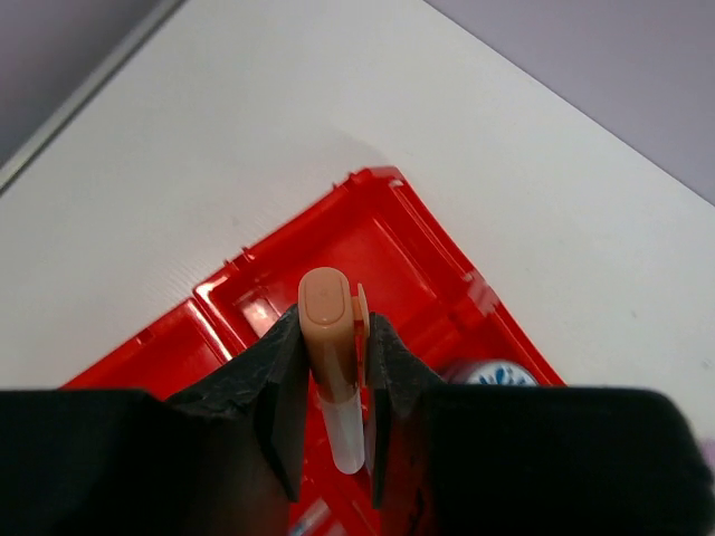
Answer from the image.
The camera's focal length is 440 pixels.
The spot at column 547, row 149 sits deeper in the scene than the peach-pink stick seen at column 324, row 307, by 283 mm.
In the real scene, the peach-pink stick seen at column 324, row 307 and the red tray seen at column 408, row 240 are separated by 239 mm, point to point.
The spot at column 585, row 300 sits 388 mm from the camera.
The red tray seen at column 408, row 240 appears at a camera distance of 356 mm.
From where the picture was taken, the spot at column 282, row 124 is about 377 mm away.
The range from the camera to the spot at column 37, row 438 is 32 mm.
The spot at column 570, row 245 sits 395 mm from the camera.
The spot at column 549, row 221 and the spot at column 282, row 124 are 253 mm apart.
